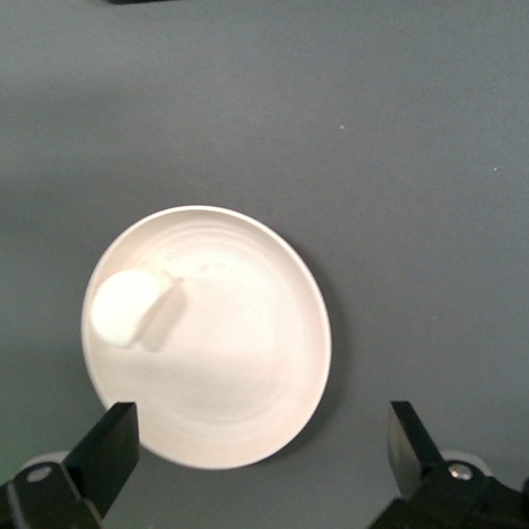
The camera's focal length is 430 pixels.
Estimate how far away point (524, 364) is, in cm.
29.0
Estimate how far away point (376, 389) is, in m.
0.314
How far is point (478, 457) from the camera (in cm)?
30.0
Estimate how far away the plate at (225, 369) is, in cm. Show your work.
Physical size ~ 19.6 cm
Edge pixels: (116, 239), (298, 431)
Size in pixels = sqrt((298 - 116)**2 + (431 - 239)**2) = 265 px
Depth = focal length * physical size / size in pixels = 430 * 19.6 / 265 = 31.8 cm
